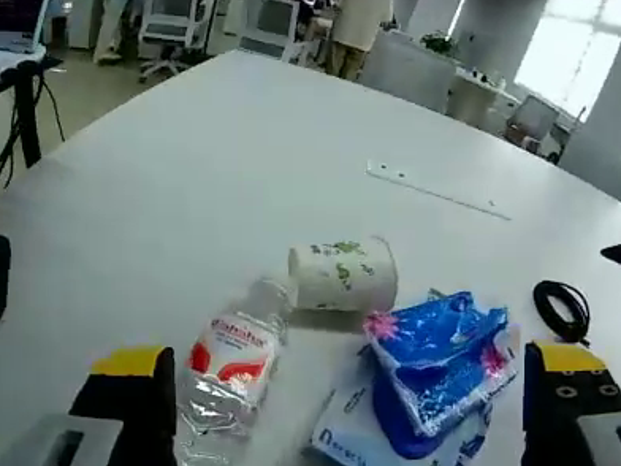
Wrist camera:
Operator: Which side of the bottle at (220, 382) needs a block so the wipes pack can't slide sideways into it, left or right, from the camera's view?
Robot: right
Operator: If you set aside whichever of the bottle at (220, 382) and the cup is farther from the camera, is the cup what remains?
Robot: no
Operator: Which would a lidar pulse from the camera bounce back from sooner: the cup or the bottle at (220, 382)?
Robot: the bottle
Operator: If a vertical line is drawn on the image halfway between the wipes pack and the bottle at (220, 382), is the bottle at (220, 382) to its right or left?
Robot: left
